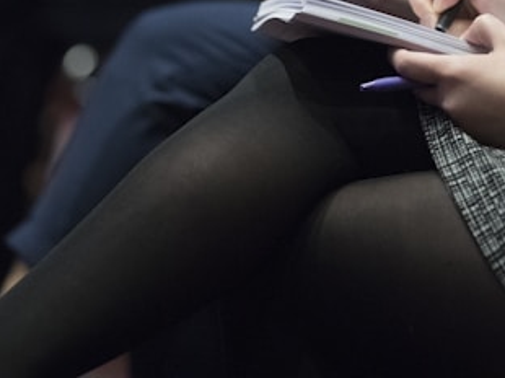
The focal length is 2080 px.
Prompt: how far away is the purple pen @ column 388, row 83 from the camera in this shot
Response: Roughly 5.6 feet from the viewpoint.

